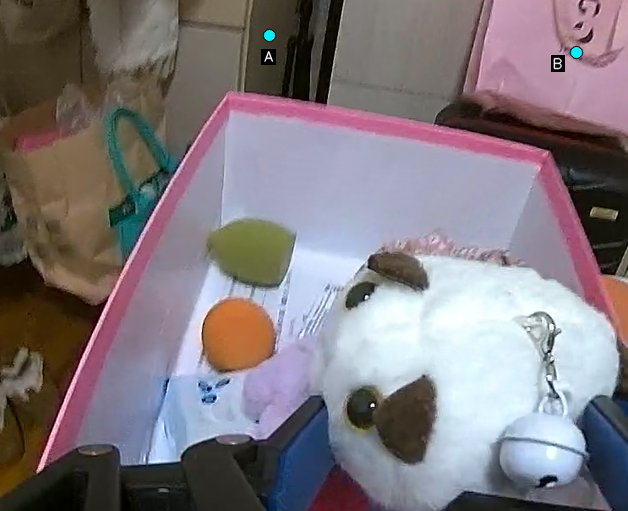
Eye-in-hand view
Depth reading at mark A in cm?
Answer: I'd estimate 123.1 centimeters.
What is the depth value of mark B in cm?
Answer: 87.3 centimeters.
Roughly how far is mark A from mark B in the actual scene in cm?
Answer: It comes to 62.4 centimeters.
